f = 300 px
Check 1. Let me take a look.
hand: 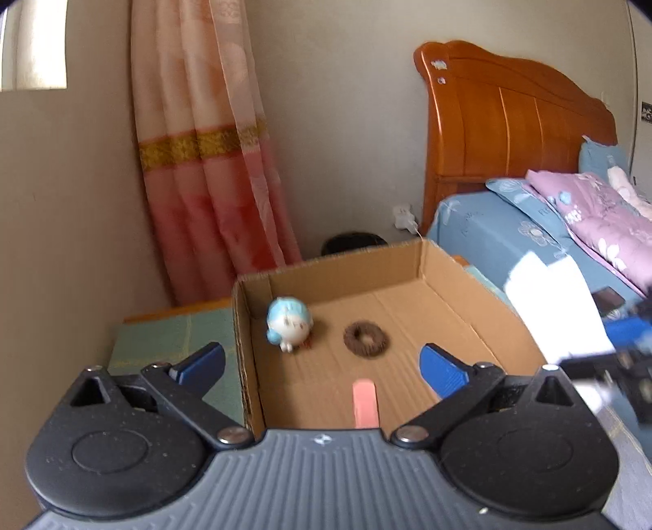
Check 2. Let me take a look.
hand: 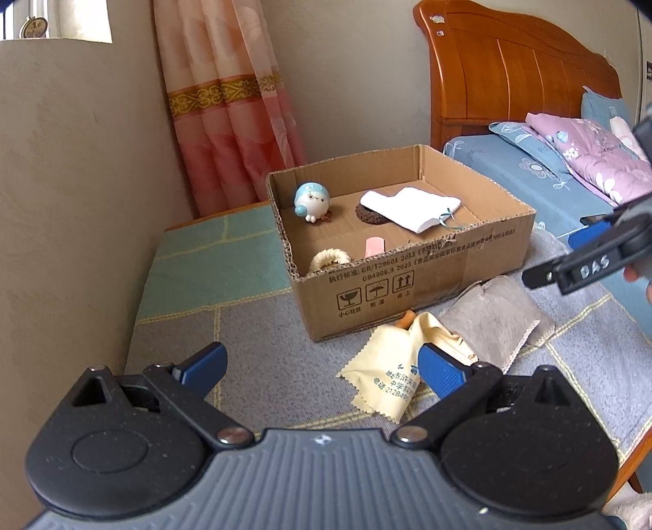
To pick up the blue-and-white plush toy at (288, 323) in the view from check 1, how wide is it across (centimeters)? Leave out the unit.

5.0

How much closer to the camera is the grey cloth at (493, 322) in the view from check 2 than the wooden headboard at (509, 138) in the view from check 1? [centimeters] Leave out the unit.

76.4

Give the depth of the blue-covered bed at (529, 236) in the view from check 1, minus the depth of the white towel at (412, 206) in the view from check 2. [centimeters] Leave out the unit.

41.1

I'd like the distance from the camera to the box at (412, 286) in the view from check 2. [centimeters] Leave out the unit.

25.4

